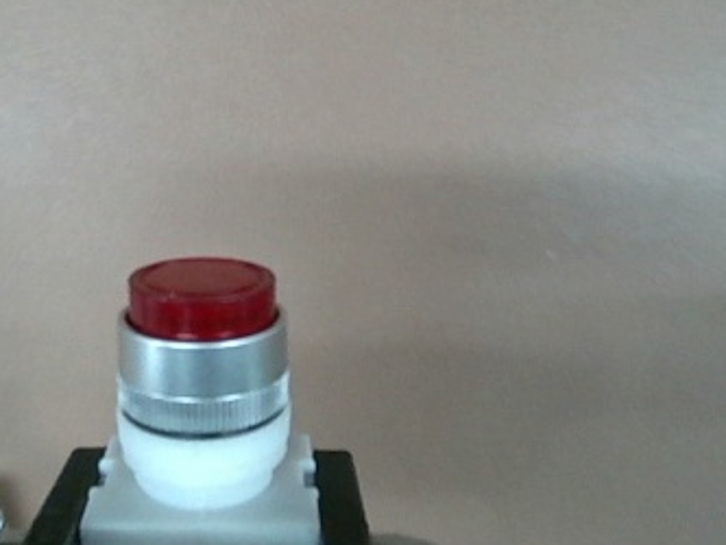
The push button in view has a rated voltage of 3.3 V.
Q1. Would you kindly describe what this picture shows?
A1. A red push button with a silver collar sits on a white base with black parts at its sides, in front of a plain brownish-grey surface.

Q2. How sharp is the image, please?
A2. Slightly soft and grainy.

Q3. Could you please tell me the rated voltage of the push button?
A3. 3.3 V.

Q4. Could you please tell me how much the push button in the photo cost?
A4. I'm sorry, but the photo can't show what the button cost.

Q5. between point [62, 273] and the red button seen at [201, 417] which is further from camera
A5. point [62, 273]

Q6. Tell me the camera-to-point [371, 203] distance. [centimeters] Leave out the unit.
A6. 29.2

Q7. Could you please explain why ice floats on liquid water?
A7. Ice floats because it is less dense than liquid water.

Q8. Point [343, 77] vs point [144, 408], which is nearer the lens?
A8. point [144, 408]

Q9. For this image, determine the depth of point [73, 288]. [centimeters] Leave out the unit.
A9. 28.0

